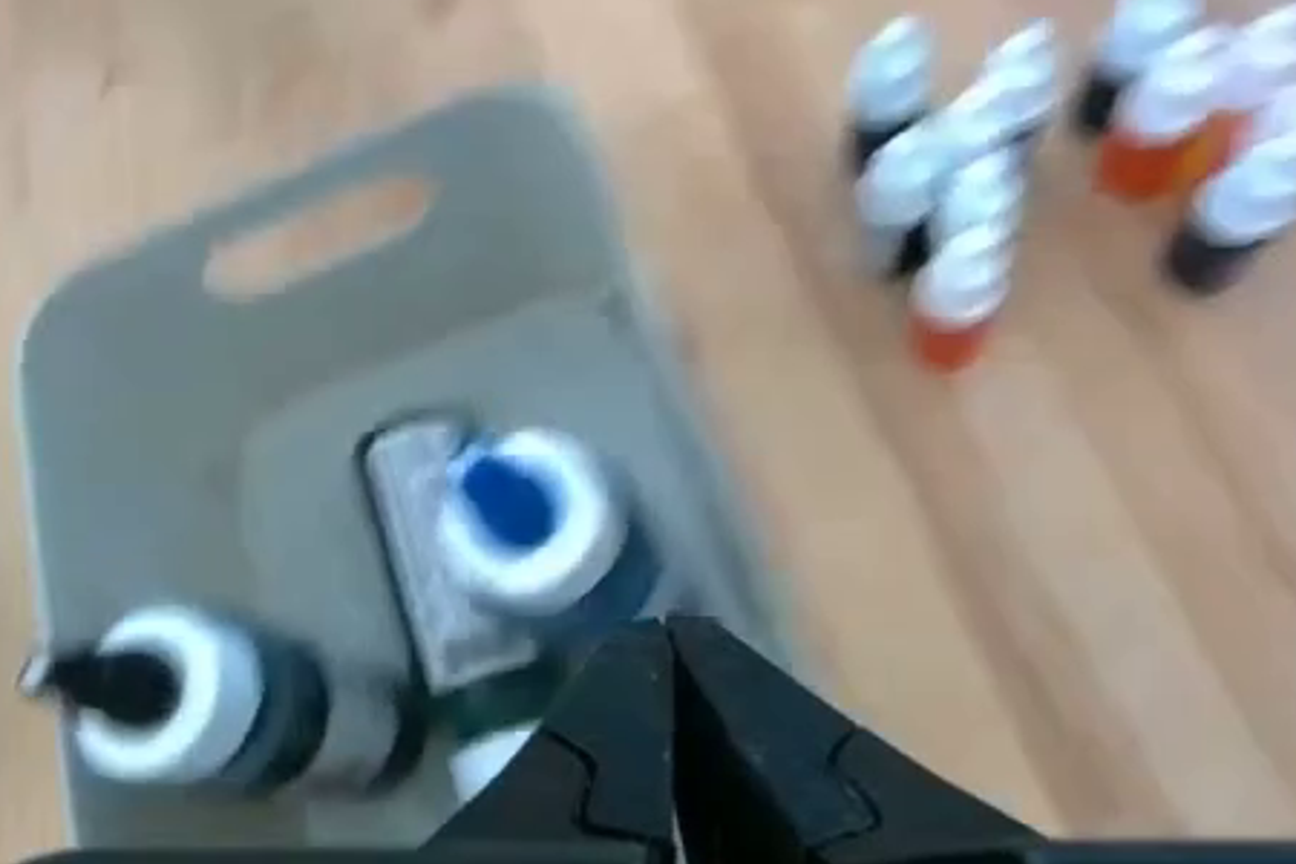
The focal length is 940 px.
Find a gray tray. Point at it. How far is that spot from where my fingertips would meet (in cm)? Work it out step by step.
Where the fingertips would meet: at (655, 640), depth ~ 11.0 cm
Gray tray: at (205, 398), depth ~ 26.7 cm
Ahead = object depth - fingertip depth = 26.7 - 11.0 = 15.7 cm
Right of the fingertips ~ -11.4 cm
Down from the fingertips ~ -4.1 cm
Distance = sqrt(ahead**2 + right**2 + down**2) = sqrt(15.7**2 + (-11.4)**2 + (-4.1)**2) = 19.8 cm
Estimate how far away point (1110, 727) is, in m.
0.209
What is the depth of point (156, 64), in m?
0.348
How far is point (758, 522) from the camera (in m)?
0.242
